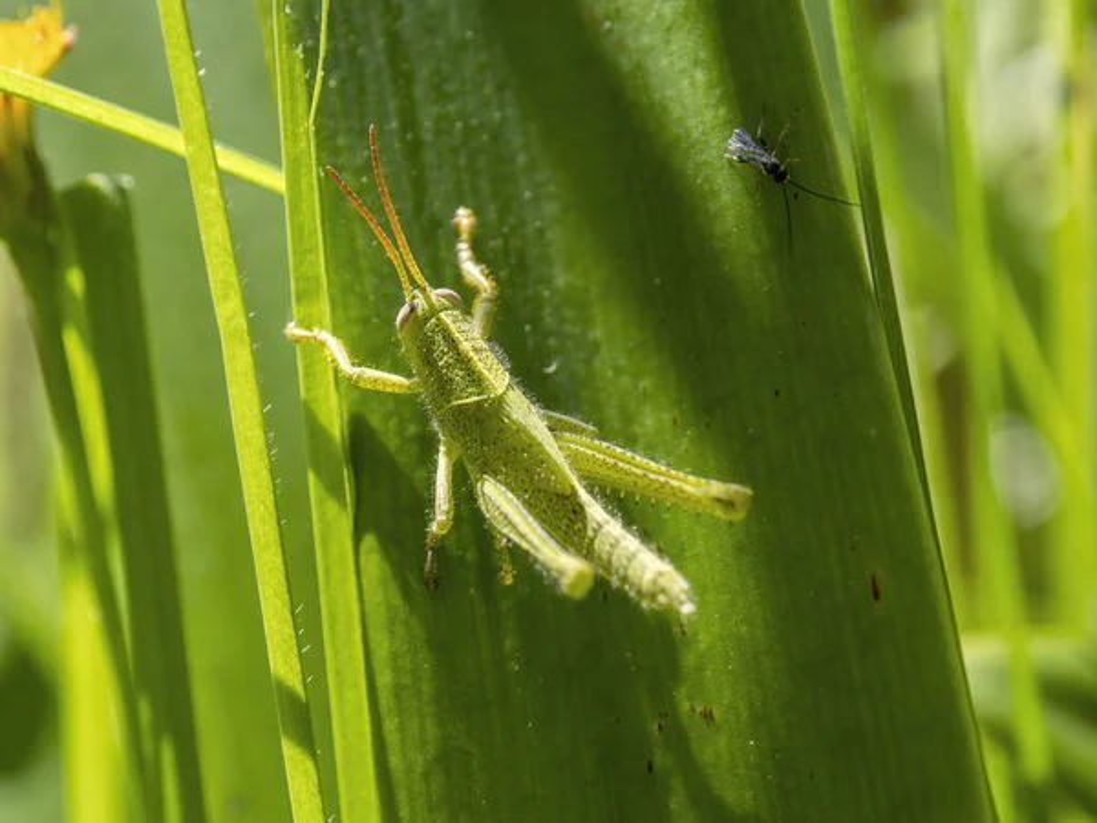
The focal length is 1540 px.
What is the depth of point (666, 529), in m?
0.06
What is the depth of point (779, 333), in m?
0.06
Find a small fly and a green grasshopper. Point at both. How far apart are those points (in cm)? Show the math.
Small fly: at (770, 167), depth: about 5.6 cm
Green grasshopper: at (520, 438), depth: about 6.8 cm
Offset in the image plane: about 1.4 cm
Depth offset = 6.8 - 5.6 = 1.2 cm
Distance = sqrt(offset in the image plane^2 + depth offset^2) = sqrt(1.4^2 + 1.2^2) = 1.8 cm
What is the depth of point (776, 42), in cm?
5.6
